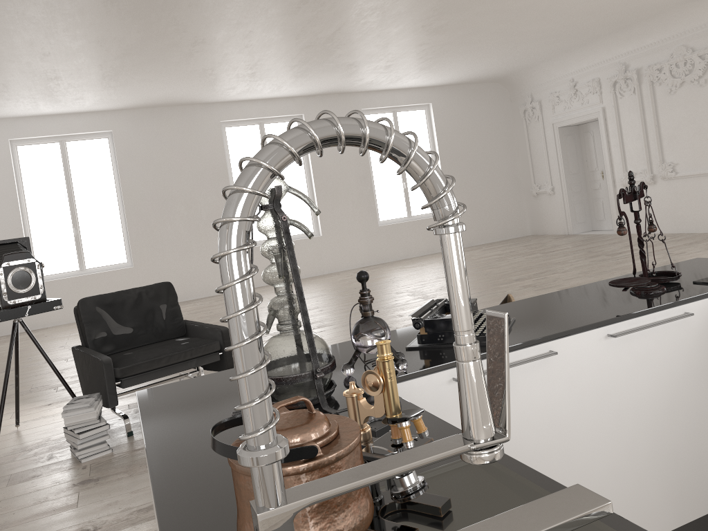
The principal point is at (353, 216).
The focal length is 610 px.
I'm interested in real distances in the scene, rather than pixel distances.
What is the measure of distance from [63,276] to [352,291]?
554cm

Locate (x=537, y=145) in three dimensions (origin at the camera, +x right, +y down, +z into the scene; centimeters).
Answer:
(432, -167, 1437)

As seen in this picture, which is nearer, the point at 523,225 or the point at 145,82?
the point at 145,82

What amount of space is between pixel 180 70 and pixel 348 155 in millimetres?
4800

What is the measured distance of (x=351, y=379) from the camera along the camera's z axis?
1.81 meters

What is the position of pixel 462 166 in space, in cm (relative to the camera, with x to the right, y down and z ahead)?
(257, -119, 1443)

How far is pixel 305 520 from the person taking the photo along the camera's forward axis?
70 cm

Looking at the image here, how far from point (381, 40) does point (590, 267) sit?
4.58 metres

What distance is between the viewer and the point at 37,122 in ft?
36.5

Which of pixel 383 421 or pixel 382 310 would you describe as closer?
pixel 383 421

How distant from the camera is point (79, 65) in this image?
8344 millimetres

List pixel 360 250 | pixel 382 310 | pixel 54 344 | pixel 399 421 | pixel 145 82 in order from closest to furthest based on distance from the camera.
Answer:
1. pixel 399 421
2. pixel 382 310
3. pixel 54 344
4. pixel 145 82
5. pixel 360 250

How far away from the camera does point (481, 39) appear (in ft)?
33.6

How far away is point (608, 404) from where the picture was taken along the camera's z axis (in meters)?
2.06

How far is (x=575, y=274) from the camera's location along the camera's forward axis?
8.33 m

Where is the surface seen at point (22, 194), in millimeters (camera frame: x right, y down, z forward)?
(-6020, -399, 11099)

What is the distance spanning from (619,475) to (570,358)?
456 mm

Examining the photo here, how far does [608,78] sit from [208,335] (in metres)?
10.1

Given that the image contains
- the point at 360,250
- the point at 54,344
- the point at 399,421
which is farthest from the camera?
the point at 360,250

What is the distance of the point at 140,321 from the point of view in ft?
16.8

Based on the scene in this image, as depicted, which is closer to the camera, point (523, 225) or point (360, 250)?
point (360, 250)

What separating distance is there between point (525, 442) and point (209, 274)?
35.4ft

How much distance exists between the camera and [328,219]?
1313cm
